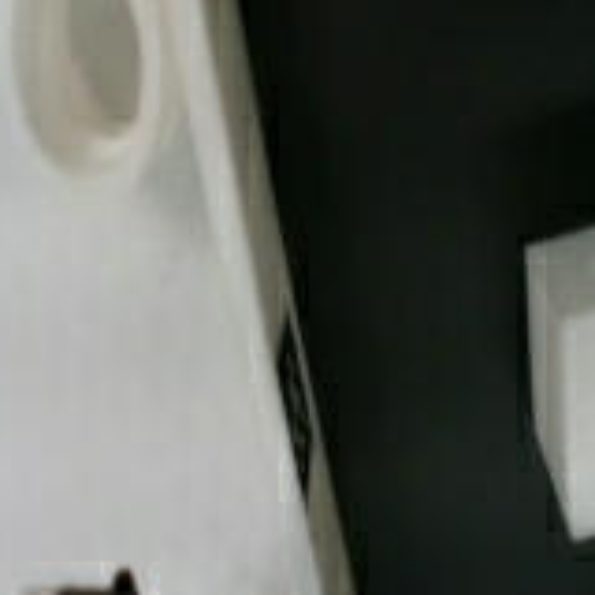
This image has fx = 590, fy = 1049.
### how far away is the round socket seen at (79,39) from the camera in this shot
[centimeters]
14 cm

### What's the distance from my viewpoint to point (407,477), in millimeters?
160 mm

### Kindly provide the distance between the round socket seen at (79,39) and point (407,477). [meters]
0.10 m

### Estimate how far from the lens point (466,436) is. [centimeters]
16 cm

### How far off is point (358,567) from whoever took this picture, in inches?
7 in

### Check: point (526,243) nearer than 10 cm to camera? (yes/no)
no

